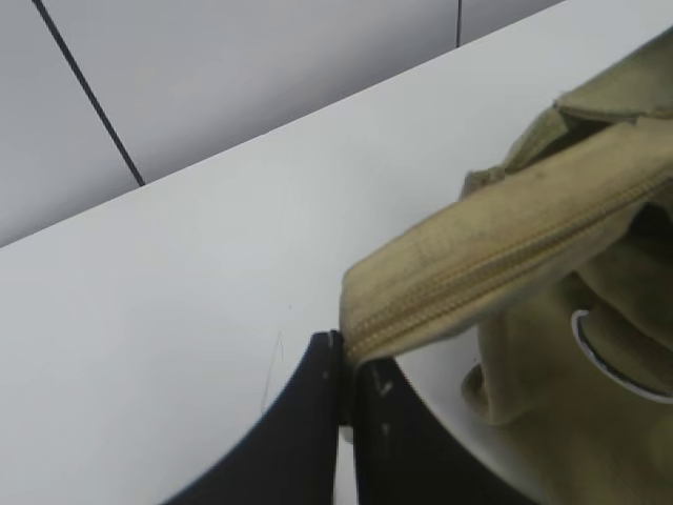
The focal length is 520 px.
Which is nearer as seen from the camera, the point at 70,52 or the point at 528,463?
the point at 528,463

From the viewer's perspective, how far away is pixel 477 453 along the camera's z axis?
0.918ft

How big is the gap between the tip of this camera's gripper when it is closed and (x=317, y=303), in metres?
0.242

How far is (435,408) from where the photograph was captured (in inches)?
11.78

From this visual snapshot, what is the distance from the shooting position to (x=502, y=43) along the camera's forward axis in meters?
0.529

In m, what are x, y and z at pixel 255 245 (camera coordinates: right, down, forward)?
(-0.065, 0.008, 0.409)

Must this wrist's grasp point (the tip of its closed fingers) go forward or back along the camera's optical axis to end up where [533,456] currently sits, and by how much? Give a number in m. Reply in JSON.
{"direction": "forward", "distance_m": 0.147}

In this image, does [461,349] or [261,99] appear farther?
[261,99]

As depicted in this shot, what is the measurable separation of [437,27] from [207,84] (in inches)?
10.15

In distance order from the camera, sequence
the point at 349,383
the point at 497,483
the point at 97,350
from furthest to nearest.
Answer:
1. the point at 97,350
2. the point at 349,383
3. the point at 497,483

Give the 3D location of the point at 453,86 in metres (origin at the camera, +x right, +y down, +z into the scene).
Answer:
(0.112, -0.142, 0.498)

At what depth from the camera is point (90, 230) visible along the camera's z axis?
0.454 meters

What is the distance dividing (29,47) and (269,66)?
19.8cm

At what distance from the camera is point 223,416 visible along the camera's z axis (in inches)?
12.55

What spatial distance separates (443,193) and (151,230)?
245 millimetres

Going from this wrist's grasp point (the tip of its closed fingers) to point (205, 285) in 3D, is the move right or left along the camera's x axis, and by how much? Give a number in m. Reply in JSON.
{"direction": "left", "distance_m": 0.101}

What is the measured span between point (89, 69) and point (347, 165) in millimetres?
223

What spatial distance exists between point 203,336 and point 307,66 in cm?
29.1

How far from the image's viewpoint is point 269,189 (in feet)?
1.474

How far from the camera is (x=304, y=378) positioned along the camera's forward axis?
95 millimetres

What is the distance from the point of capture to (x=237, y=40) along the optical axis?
0.465 m

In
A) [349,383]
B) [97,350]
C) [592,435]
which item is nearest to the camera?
[349,383]

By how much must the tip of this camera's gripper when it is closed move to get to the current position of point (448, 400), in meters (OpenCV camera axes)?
(0.062, 0.064, 0.180)

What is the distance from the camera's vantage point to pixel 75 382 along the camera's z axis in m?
0.354

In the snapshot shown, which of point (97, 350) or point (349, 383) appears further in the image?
point (97, 350)

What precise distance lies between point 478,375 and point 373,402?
9.18 inches

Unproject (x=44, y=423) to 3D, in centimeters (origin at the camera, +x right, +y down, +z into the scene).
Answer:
(-18.9, 12.2, 33.7)
